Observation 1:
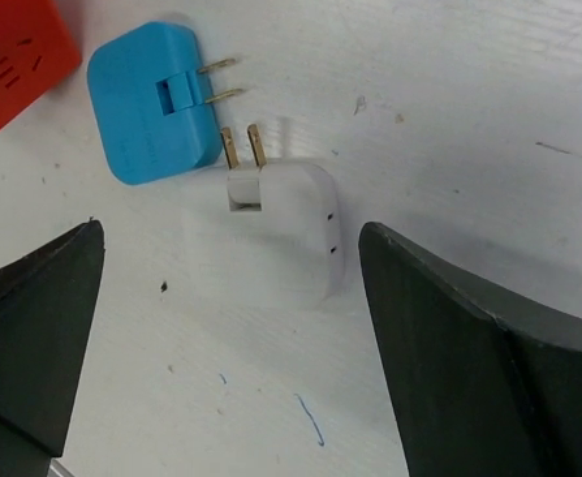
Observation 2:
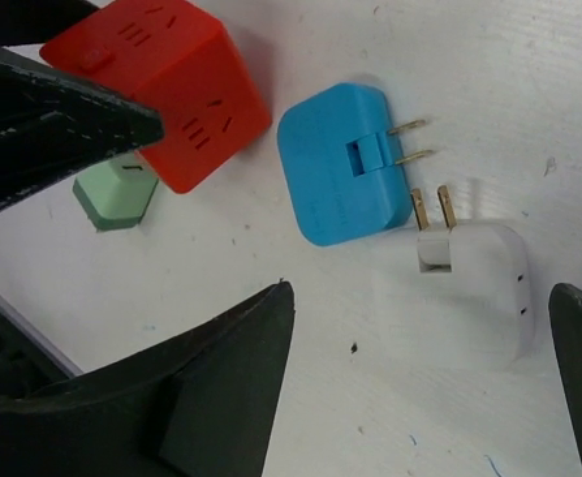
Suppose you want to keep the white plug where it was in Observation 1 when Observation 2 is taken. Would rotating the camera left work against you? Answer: yes
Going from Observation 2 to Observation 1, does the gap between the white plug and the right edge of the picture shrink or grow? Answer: grow
